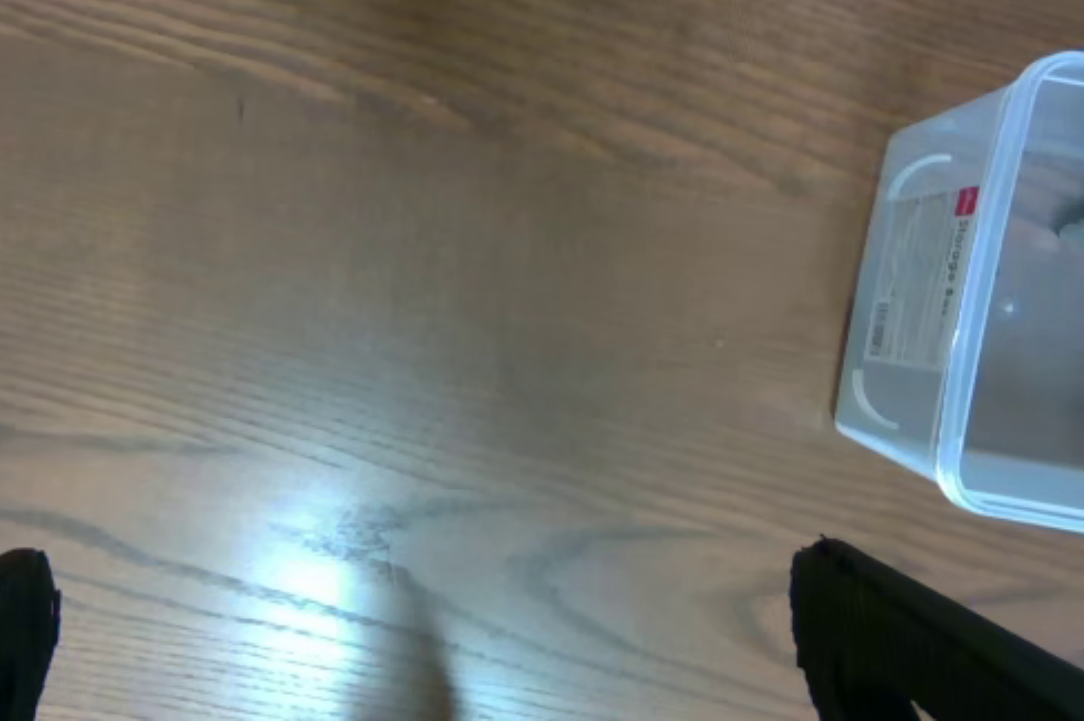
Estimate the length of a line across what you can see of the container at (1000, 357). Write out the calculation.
Actual size ≈ 17.2 cm
Opposite edges: (994, 92), (994, 515)
Apparent size = 515 − 92 = 423 px
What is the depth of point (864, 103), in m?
0.37
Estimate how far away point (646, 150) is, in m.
0.37
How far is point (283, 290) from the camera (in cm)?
36.3
